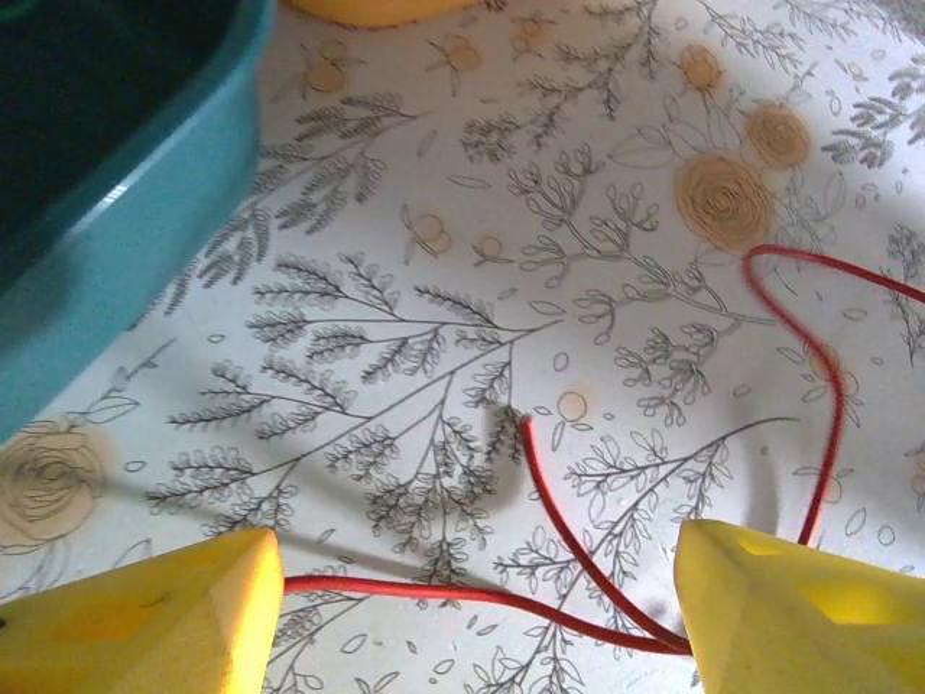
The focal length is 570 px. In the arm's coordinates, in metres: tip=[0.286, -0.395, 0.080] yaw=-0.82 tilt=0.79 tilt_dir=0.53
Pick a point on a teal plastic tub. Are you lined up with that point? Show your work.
Teal plastic tub: at (139, 169)
Going straight down, the gripper lands at: (429, 545)
Gap right in the image ≈ -0.059 m
Gap up in the image ≈ 0.062 m
Image right, in the arm's axes = (cos(yaw), sin(yaw)) = (cos(-0.82), sin(-0.82)) = (0.682, -0.731)
Image up, in the arm's axes = (-sin(yaw), cos(yaw)) = (0.731, 0.682)
Move = gap right × image right + gap up × image up = -0.059 × (0.682, -0.731) + 0.062 × (0.731, 0.682) = (0.005, 0.085) m
Target = tip + move = (0.286, -0.395) + (0.005, 0.085) = (0.291, -0.310) m
Distance to move = √(0.005² + 0.085²) = 0.085 m
Lined up (within 0.02 m)? 0.085 ≥ 0.02, so no
